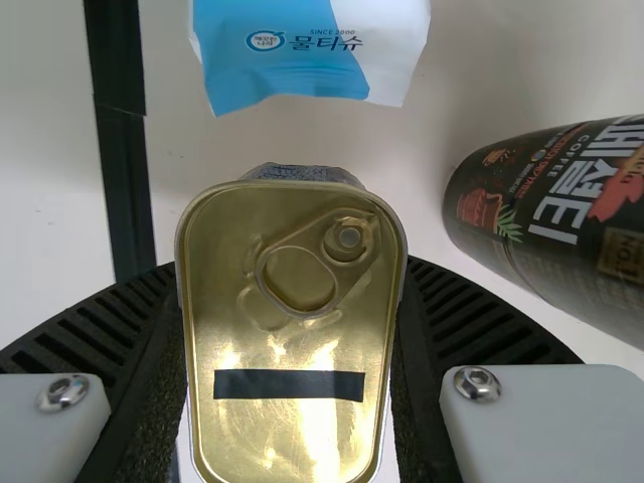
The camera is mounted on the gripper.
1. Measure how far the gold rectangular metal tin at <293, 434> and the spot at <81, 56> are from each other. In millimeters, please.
162 millimeters
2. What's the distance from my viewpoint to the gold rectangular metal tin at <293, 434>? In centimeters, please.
10.2 centimeters
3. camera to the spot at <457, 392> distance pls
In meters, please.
0.062 meters
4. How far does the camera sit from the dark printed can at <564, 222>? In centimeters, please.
11.8 centimeters
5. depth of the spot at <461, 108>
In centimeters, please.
19.3 centimeters
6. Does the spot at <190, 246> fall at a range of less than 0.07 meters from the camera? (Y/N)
N
